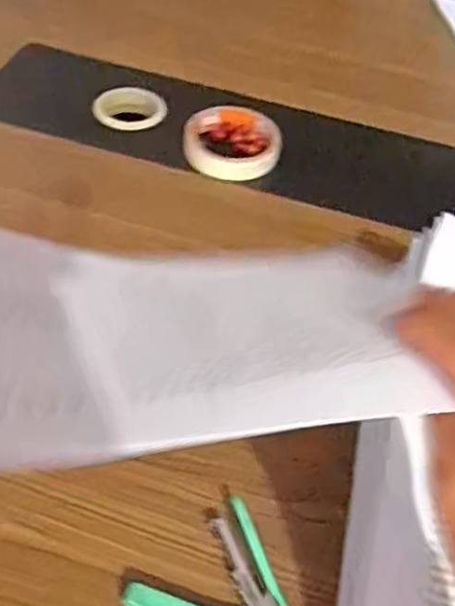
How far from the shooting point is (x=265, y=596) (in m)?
0.354

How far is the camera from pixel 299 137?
0.712m

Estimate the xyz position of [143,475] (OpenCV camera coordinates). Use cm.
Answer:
(-5.4, 11.2, 40.8)

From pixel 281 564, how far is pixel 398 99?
0.530 m

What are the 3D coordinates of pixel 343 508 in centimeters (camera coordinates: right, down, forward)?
(7.5, 13.4, 41.4)

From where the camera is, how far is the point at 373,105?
714mm

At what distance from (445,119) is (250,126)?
223 millimetres

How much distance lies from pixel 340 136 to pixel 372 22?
18.5 centimetres

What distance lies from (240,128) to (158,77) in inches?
5.12

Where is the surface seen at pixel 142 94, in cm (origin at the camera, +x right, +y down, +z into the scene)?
(-8.6, -20.7, 66.3)

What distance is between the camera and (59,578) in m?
0.366

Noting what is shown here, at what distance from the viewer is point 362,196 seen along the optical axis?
2.385 feet

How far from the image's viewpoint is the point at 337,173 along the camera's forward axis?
0.725 metres

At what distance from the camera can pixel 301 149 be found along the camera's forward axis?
28.25 inches

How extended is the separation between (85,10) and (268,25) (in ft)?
0.701

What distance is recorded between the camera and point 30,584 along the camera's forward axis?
1.186ft

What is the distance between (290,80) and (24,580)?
22.52 inches

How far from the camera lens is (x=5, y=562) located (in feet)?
1.206
